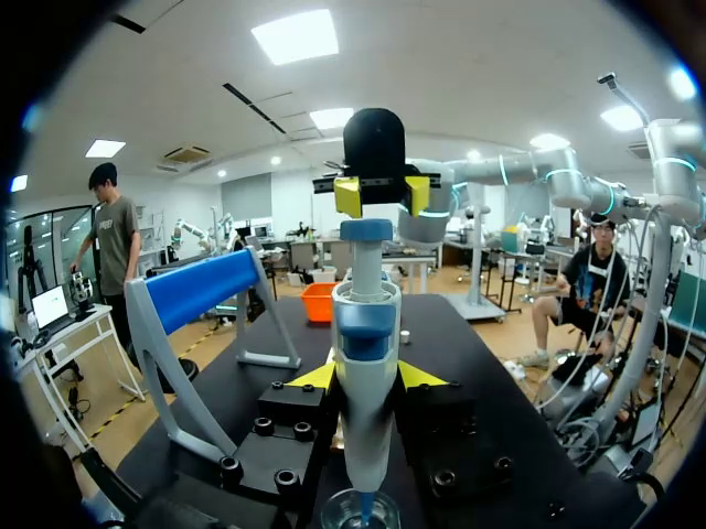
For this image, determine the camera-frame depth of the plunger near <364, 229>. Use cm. 8.0 cm
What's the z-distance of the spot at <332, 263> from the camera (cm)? 423.4 cm
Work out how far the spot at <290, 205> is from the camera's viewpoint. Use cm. 538.9 cm
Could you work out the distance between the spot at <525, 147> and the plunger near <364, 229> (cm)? 516.3 cm
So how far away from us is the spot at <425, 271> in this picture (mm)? 2093 mm
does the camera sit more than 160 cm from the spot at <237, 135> yes
